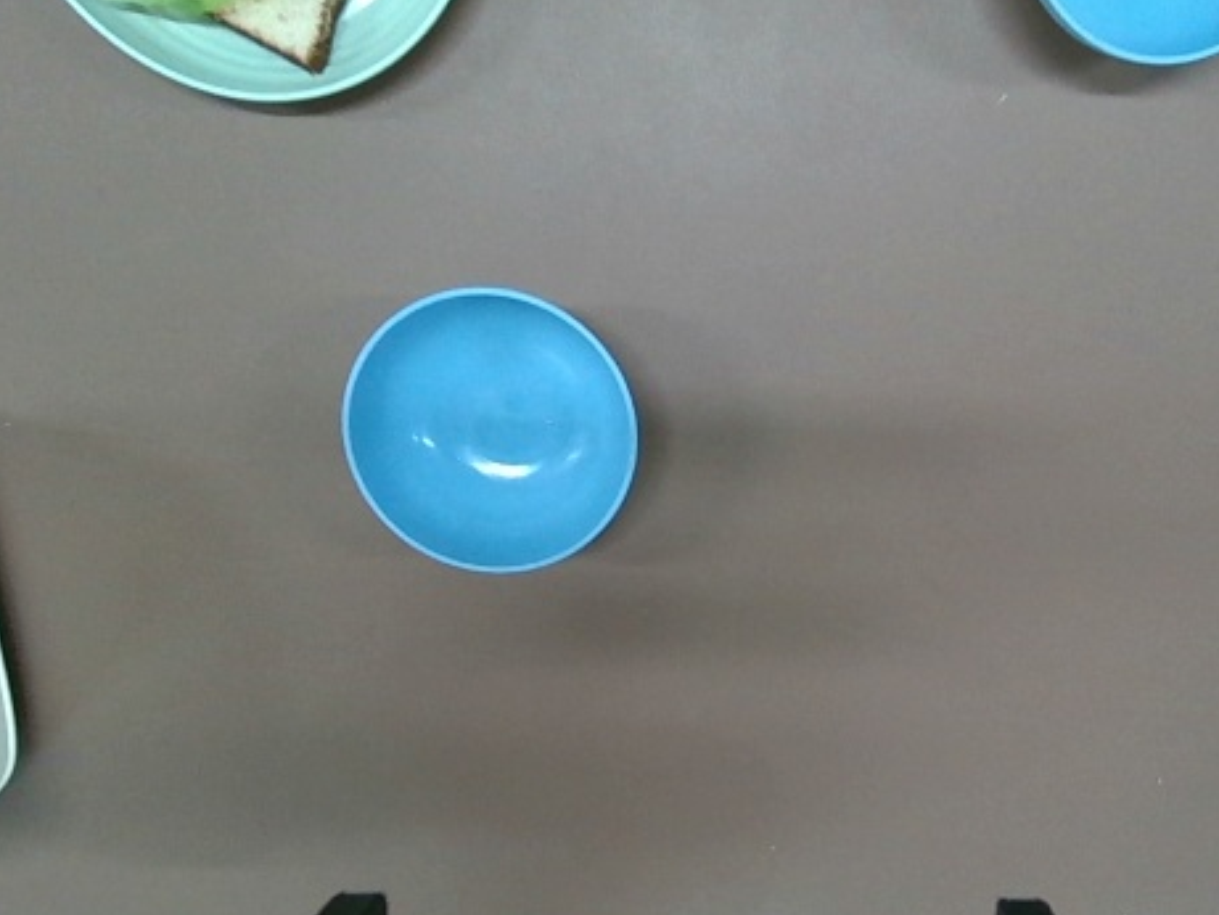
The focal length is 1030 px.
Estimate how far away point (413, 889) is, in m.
0.600
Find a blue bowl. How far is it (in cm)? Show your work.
Pixel: (485, 408)
Edge pixels: (345, 431), (635, 431)
Apparent span = 635 - 345 = 290 px
True span ≈ 13.3 cm
Depth = focal length · true span / apparent span = 1030 · 13.3 / 290 = 47.2 cm
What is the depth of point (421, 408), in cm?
49.2
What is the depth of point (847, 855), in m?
0.612
